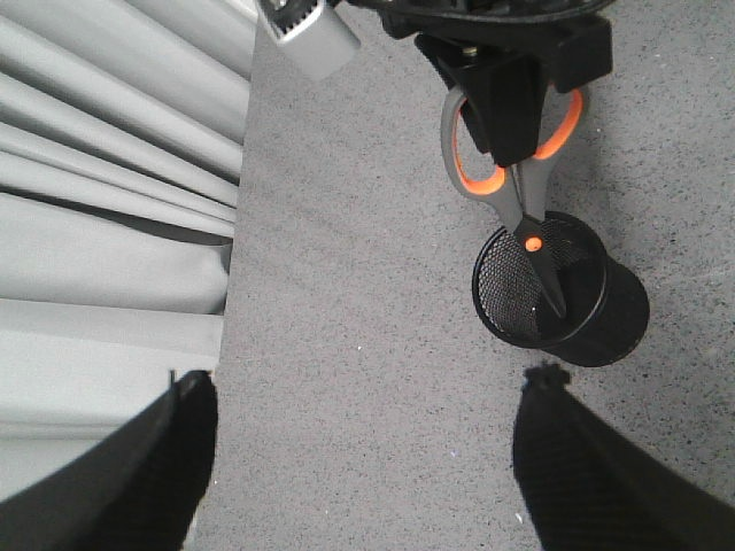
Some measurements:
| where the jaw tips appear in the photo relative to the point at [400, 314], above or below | below |
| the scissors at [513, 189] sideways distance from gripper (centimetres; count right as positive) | +8.5 |
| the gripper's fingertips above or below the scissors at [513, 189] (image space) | below |
